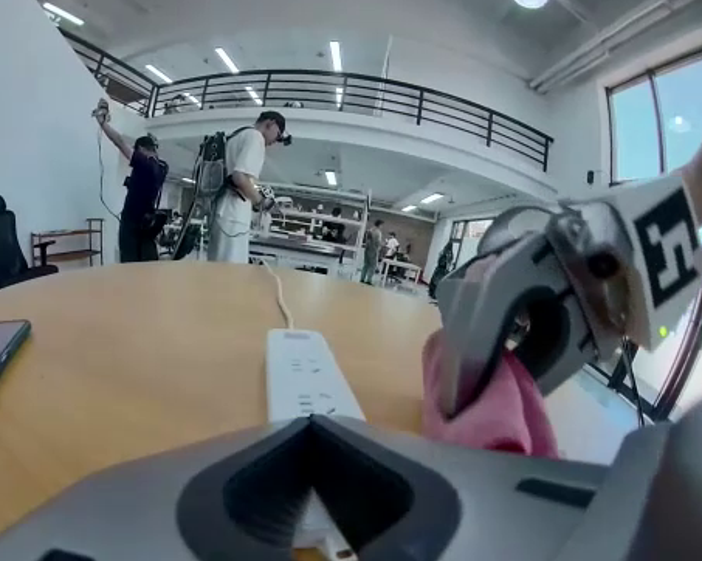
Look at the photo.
Taking the surface at (223, 313) as the closer one, how much farther is the surface at (214, 171)? Report lengths in mm.
=> about 959 millimeters
Estimate depth: the surface at (137, 169). Report lengths in mm.
=> about 1188 millimeters
Estimate depth: the surface at (104, 428). Report lengths in mm.
=> about 75 millimeters
Is the surface at (259, 306) located more distant from the camera compared to the surface at (450, 378)? Reply YES or NO.
=> YES
What's the range from the camera to the surface at (275, 250)? Report lengths in mm.
=> about 1562 millimeters
How far would I have to move to get from the surface at (259, 306) to the surface at (137, 169) in a straight line? Report lengths in mm.
=> about 1823 millimeters
